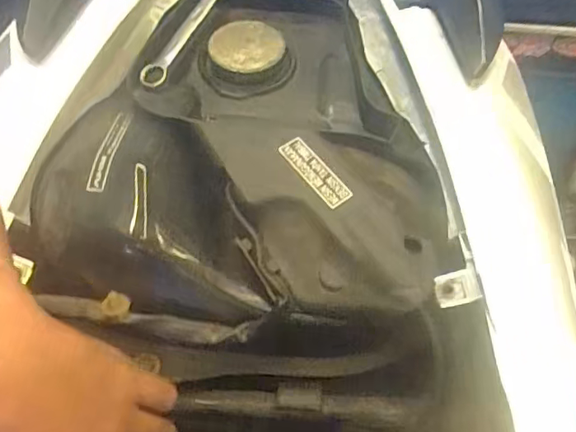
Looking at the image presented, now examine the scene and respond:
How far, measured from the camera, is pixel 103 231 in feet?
1.06

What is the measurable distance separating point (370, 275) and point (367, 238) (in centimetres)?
2.3

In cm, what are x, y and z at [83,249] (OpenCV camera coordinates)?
(-11.6, 1.9, 32.2)

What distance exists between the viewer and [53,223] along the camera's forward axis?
12.71 inches

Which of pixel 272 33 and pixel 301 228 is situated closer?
pixel 301 228

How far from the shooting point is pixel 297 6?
0.45 m

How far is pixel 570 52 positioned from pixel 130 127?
3.063ft

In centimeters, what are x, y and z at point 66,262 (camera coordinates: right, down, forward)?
(-12.6, 2.6, 32.3)

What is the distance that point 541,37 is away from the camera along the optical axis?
0.98 m

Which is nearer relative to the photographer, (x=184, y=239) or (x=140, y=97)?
(x=184, y=239)

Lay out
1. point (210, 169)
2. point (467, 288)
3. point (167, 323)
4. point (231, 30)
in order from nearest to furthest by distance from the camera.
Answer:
point (467, 288) → point (167, 323) → point (210, 169) → point (231, 30)

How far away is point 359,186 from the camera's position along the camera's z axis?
33.6cm

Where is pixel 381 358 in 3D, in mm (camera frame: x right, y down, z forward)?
(57, 87, 342)

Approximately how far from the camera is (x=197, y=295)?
325 millimetres

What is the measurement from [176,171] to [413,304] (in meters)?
0.16

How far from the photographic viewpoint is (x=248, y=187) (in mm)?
338

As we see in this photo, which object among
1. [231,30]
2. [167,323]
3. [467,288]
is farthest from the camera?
[231,30]

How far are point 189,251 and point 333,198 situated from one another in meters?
0.09

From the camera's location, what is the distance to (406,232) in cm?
32.8

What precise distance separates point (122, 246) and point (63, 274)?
3.6cm

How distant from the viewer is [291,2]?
0.45 m

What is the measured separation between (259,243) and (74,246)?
10.4 centimetres

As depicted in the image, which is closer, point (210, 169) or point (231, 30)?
point (210, 169)
